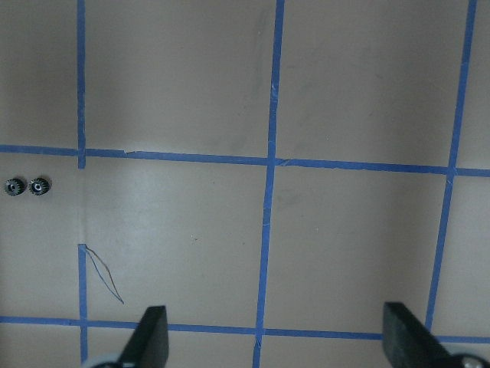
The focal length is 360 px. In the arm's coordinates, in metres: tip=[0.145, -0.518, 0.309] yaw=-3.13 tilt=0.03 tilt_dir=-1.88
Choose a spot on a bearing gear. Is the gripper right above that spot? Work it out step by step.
Bearing gear: at (40, 187)
Going straight down, the gripper lands at: (254, 206)
Offset right in the picture ≈ -0.279 m
Offset up in the picture ≈ 0.035 m
Picture right, in the arm's axes = (cos(yaw), sin(yaw)) = (cos(-3.13), sin(-3.13)) = (-1.000, -0.012)
Picture up, in the arm's axes = (-sin(yaw), cos(yaw)) = (0.012, -1.000)
Move = offset right · picture right + offset up · picture up = -0.279 · (-1.000, -0.012) + 0.035 · (0.012, -1.000) = (0.279, -0.032) m
Target = tip + move = (0.145, -0.518) + (0.279, -0.032) = (0.424, -0.550) m
Distance to move = √(0.279² + (-0.032)²) = 0.281 m
Lined up (within 0.02 m)? 0.281 ≥ 0.02, so no
